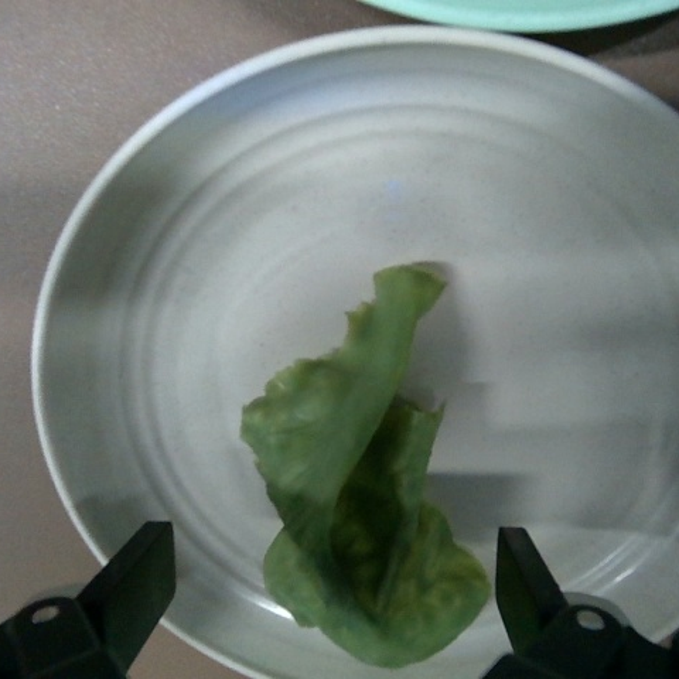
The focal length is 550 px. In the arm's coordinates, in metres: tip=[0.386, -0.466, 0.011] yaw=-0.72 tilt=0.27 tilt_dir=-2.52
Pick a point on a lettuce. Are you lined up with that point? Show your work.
Lettuce: pixel (360, 531)
Going straight down, the gripper lands at: (336, 552)
Offset right in the picture ≈ 0.009 m
Offset up in the picture ≈ 0.021 m
Picture right, in the arm's axes = (cos(yaw), sin(yaw)) = (cos(-0.72), sin(-0.72)) = (0.752, -0.659)
Picture up, in the arm's axes = (-sin(yaw), cos(yaw)) = (0.659, 0.752)
Move = offset right · picture right + offset up · picture up = 0.009 · (0.752, -0.659) + 0.021 · (0.659, 0.752) = (0.021, 0.010) m
Target = tip + move = (0.386, -0.466) + (0.021, 0.010) = (0.407, -0.456) m
Distance to move = √(0.021² + 0.010²) = 0.023 m
Lined up (within 0.02 m)? 0.023 ≥ 0.02, so no
